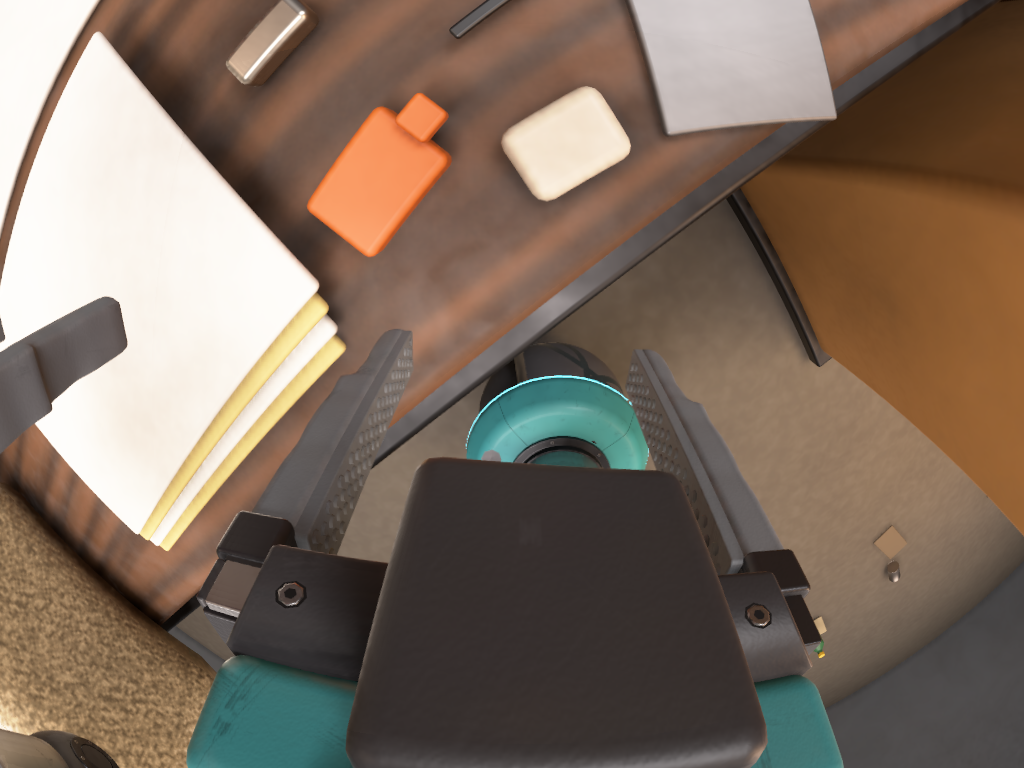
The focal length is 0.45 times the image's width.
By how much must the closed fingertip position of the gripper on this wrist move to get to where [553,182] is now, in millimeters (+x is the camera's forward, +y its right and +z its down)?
(47, 17, -93)

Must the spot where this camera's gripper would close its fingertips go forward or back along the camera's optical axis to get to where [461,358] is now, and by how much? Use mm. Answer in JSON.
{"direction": "forward", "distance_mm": 112}

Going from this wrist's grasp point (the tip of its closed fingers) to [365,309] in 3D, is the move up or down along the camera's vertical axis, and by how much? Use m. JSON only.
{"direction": "up", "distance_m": 0.036}

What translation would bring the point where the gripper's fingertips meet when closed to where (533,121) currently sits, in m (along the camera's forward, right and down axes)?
(0.034, 0.007, -0.121)

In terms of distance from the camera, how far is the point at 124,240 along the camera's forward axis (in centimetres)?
20.9

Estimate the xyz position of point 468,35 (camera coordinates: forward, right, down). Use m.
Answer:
(0.194, -0.023, -0.185)

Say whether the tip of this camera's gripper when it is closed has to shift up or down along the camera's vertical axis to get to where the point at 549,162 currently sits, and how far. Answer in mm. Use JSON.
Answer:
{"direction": "up", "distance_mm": 102}

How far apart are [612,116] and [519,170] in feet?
0.184

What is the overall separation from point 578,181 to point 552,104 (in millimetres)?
43

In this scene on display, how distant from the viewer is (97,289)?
0.732 ft

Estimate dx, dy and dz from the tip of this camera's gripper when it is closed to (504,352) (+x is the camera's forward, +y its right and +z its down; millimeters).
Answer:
(162, -9, -14)

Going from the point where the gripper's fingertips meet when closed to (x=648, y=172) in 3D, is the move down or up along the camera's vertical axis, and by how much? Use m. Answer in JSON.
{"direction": "up", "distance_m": 0.107}

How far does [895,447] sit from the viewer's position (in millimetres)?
1297

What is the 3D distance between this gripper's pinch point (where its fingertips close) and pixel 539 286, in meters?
0.102

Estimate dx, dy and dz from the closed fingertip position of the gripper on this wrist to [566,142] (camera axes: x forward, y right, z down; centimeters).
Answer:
(3.8, 2.3, -11.1)

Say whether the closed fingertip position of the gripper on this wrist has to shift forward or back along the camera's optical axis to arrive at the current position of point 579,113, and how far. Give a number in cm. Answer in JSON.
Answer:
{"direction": "forward", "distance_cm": 3.1}

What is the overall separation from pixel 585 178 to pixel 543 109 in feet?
0.138

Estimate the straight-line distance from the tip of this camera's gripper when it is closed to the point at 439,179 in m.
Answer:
0.127

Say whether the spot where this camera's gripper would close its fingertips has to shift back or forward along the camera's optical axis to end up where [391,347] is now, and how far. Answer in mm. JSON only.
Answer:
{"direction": "back", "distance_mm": 21}

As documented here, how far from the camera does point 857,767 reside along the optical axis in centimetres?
191.2
